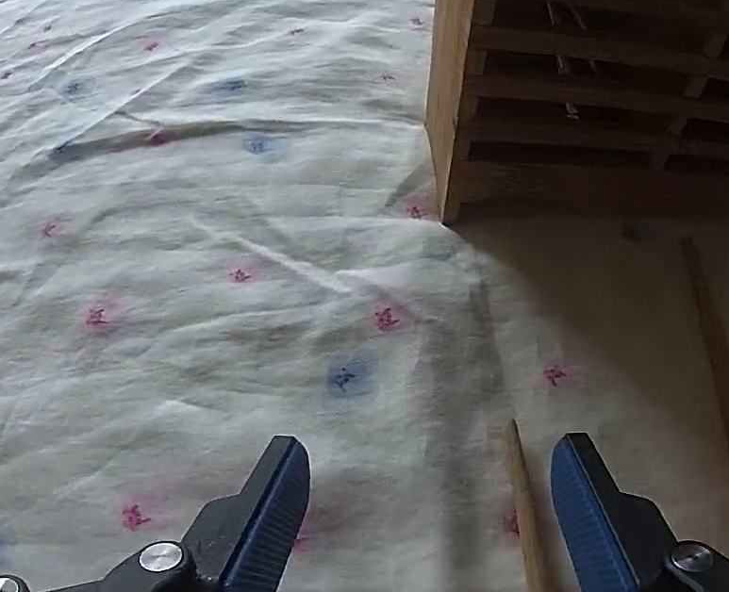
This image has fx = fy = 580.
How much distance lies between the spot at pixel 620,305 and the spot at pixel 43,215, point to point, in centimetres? 19.8 centimetres
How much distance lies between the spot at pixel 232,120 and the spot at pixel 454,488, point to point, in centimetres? 15.6 centimetres
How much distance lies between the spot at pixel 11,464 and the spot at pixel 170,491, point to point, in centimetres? 4.9 centimetres
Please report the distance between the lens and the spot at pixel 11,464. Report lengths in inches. 5.3 inches
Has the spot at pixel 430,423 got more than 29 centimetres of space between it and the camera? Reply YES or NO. NO
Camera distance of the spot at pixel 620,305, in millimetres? 168 millimetres
